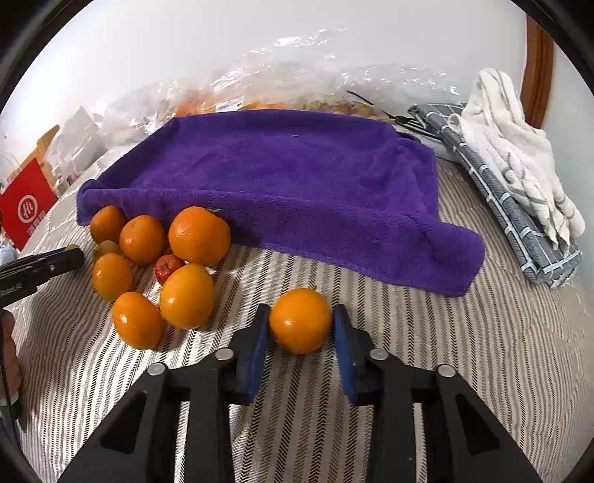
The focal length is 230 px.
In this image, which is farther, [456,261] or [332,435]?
[456,261]

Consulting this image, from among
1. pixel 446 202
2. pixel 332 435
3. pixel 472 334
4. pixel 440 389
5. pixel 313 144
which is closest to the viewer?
pixel 440 389

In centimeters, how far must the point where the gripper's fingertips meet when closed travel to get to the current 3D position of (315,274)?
2.9

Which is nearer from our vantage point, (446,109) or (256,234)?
(256,234)

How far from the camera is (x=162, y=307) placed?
0.338 feet

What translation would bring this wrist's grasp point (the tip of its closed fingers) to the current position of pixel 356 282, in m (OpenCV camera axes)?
(0.034, -0.018, 0.013)

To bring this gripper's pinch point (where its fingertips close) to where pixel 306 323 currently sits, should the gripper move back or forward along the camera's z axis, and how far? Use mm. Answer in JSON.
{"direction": "back", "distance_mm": 32}

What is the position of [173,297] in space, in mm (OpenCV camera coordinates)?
(-66, 23, 103)

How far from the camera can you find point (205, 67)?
0.33 metres

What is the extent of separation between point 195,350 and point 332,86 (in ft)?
1.26

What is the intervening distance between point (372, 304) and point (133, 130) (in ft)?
1.62

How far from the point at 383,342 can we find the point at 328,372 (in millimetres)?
35

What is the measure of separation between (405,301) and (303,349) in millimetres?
75

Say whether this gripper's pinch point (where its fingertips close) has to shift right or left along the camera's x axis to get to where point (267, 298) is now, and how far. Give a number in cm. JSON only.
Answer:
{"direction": "left", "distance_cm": 2.2}

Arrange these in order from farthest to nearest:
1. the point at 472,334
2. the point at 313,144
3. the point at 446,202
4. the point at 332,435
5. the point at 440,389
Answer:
1. the point at 313,144
2. the point at 446,202
3. the point at 472,334
4. the point at 332,435
5. the point at 440,389

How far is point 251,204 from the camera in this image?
0.452 ft

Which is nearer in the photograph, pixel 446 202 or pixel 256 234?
pixel 256 234

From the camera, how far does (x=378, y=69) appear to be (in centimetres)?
24.0

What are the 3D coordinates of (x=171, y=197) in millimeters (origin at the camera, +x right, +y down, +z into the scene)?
(-95, -40, 144)

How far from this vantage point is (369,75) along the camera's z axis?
24.9 cm

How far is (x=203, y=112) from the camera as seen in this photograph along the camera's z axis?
1.077ft

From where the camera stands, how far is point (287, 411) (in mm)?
92

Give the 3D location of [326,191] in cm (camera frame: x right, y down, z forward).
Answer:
(2.2, -5.3, 19.2)

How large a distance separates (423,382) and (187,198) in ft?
0.55

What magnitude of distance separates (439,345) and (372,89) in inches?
13.71

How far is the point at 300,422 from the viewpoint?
0.288 feet

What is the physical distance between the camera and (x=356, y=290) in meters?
0.14
